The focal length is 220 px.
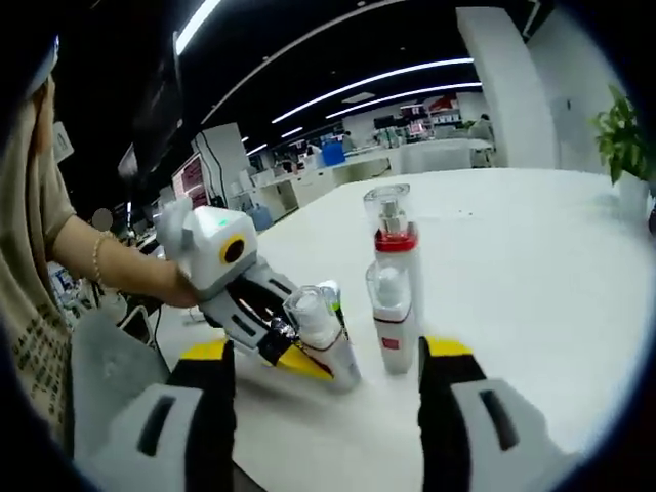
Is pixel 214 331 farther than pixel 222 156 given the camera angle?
No

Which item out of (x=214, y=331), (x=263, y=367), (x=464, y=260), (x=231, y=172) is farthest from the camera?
(x=231, y=172)

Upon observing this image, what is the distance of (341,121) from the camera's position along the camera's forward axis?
526.3 cm

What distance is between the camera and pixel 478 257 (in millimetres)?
291

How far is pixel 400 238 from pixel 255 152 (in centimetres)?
609.9

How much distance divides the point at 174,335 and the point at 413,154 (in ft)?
4.360

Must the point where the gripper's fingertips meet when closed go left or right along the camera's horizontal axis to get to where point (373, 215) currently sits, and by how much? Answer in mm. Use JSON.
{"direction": "right", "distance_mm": 30}

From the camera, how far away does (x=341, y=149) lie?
2.872 m

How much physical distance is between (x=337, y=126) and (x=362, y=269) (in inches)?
232.80

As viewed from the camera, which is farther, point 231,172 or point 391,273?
point 231,172

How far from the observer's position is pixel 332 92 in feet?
13.381

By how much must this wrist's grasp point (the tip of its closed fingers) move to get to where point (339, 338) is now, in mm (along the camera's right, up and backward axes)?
(-1, -15, -24)

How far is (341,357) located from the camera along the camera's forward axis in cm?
15.6

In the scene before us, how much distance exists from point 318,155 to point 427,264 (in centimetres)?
292.4

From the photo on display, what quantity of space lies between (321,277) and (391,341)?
9.79 inches

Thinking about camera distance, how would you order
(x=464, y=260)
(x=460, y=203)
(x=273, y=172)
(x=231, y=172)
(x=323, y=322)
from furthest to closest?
(x=231, y=172)
(x=273, y=172)
(x=460, y=203)
(x=464, y=260)
(x=323, y=322)

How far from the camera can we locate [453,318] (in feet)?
0.708

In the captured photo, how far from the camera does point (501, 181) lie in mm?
547

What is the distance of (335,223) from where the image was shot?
2.129 feet

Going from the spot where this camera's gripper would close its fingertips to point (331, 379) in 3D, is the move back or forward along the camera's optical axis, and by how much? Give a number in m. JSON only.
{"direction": "forward", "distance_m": 0.034}

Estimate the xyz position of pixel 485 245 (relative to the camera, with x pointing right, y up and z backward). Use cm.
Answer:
(28.6, -0.1, -30.9)

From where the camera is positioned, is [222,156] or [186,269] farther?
[222,156]

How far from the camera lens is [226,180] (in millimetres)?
4186

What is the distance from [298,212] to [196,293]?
0.785m

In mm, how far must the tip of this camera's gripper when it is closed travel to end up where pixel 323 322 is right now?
20

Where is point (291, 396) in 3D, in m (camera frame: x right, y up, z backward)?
(-0.037, -0.164, -0.190)

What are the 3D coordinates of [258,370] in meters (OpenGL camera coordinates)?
(-0.086, -0.161, -0.234)
